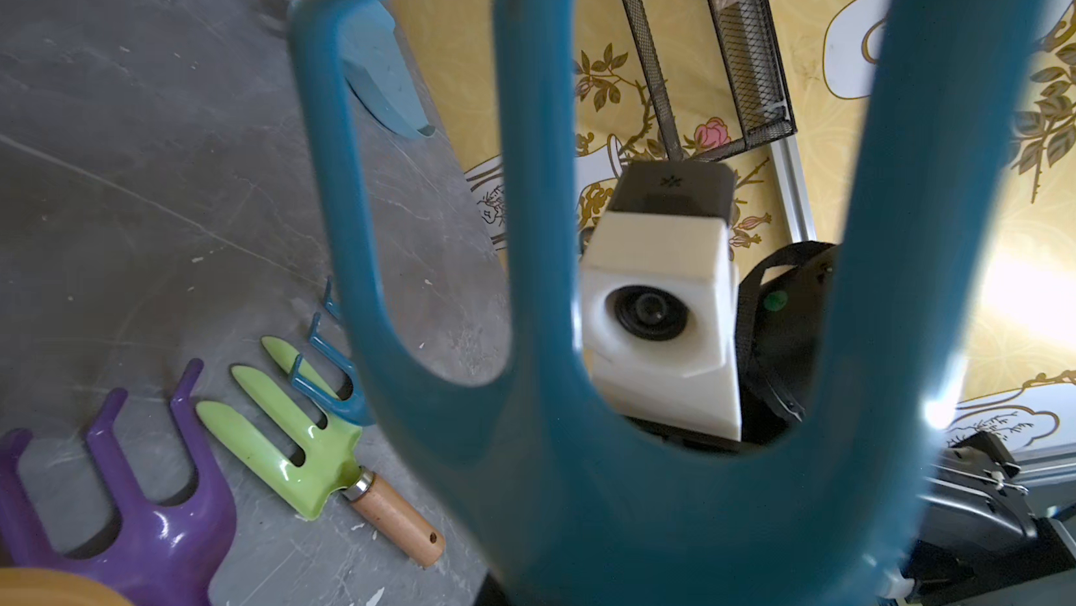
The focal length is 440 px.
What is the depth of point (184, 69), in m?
0.27
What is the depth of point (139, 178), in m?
0.23
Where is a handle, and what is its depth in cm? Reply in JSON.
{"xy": [377, 501], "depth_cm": 29.2}
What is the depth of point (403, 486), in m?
0.34
